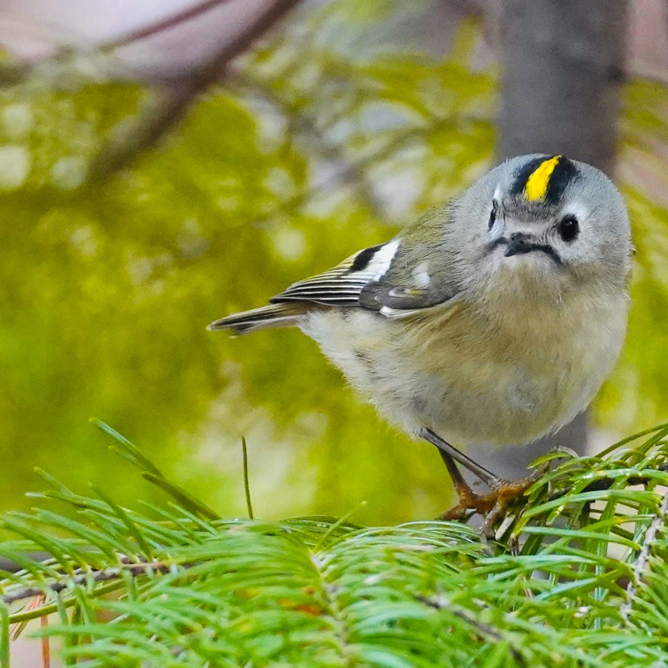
<question>depth from camera for the small bird
Measure in cm. A rough figure will do. Answer in a sentence.</question>
<answer>I'd estimate 23 cm.</answer>
<question>depth from camera for the spot at (354, 283)
Measure in cm. A rough figure will do. Answer in a sentence.</question>
<answer>I'd estimate 26 cm.</answer>
<question>depth from camera for the spot at (654, 326)
Measure in cm. A rough figure will do. Answer in a sentence.</question>
<answer>I'd estimate 28 cm.</answer>
<question>depth from camera for the spot at (512, 319)
Measure in cm. A rough figure will do. Answer in a sentence.</question>
<answer>I'd estimate 22 cm.</answer>
<question>depth from camera for the spot at (217, 485)
Measure in cm. A rough figure will do. Answer in a sentence.</question>
<answer>I'd estimate 28 cm.</answer>
<question>distance the spot at (512, 319) and the spot at (217, 485)
Measure in cm. A rough figure will do. Tell me briefly.</question>
<answer>roughly 8 cm</answer>
<question>Please compute the straight-line distance between the spot at (654, 326) and the small bird at (479, 313). Measure in cm. A rough figure will do. Answer in a sentence.</question>
<answer>My estimate is 6 cm.</answer>
